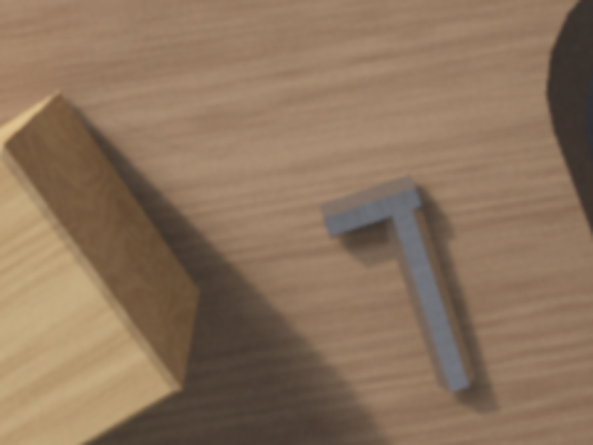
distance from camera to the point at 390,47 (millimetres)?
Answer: 223 millimetres
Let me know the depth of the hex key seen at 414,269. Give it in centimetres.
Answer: 23.0 centimetres
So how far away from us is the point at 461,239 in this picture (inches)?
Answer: 9.3 inches
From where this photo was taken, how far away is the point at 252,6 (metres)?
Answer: 0.220 metres
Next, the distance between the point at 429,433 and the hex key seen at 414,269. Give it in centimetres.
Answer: 4.5 centimetres
